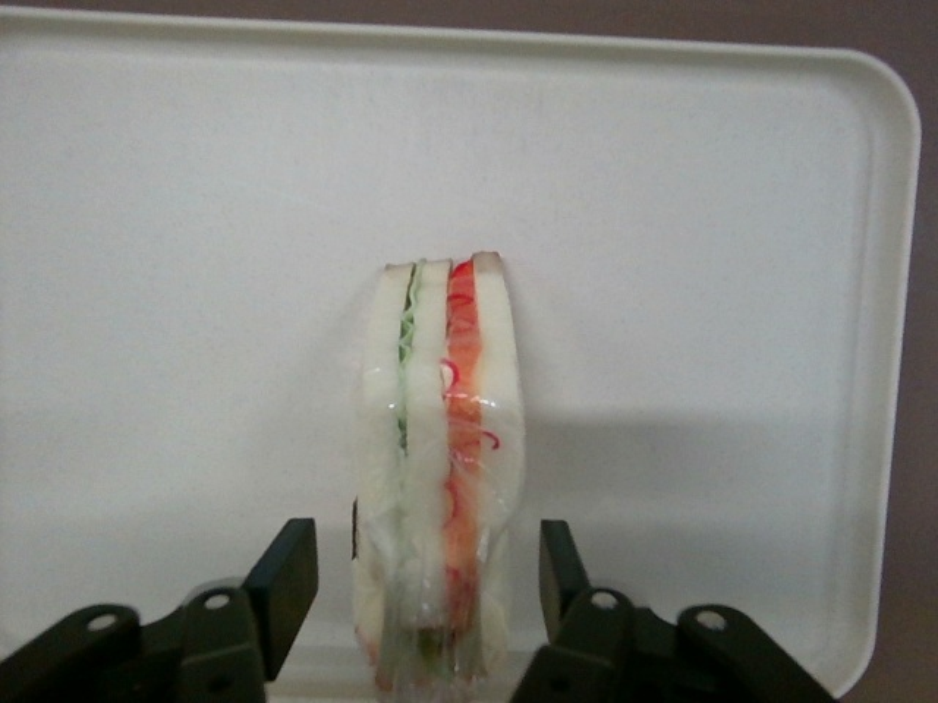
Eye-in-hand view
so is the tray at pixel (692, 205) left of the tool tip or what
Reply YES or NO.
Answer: NO.
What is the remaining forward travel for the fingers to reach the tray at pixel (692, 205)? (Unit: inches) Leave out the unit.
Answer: 3.2
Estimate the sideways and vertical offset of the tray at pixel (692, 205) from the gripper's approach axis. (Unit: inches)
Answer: 4.0 to the right and 4.0 up
